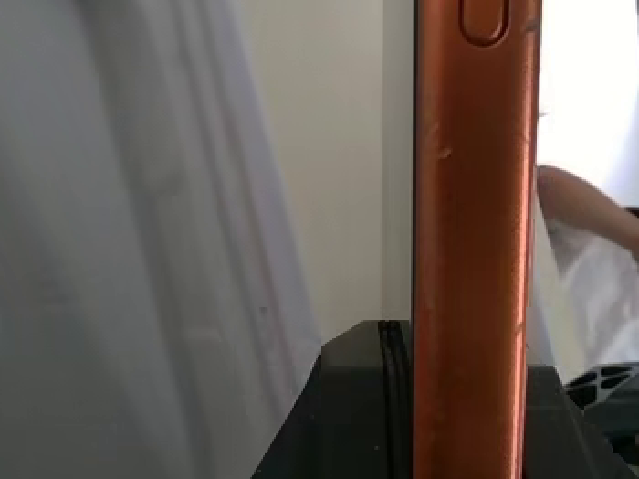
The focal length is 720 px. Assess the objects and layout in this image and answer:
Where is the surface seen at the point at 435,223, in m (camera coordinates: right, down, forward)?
(0.009, -0.001, 0.058)

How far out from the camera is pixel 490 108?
0.058 metres

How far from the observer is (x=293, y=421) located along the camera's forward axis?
0.072 metres

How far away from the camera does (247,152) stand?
16.9cm

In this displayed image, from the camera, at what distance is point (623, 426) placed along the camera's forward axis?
18.2 centimetres

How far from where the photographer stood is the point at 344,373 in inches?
2.94

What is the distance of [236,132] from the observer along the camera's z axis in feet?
0.553

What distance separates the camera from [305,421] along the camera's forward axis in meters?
0.072

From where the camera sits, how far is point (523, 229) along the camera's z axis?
0.058m

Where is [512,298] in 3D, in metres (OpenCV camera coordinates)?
(0.016, 0.005, 0.057)

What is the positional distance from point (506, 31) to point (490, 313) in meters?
0.023

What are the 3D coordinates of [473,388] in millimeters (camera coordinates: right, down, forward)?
(12, 12, 57)

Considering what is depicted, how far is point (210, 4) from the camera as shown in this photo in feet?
0.561

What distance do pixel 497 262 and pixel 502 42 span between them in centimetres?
1.8
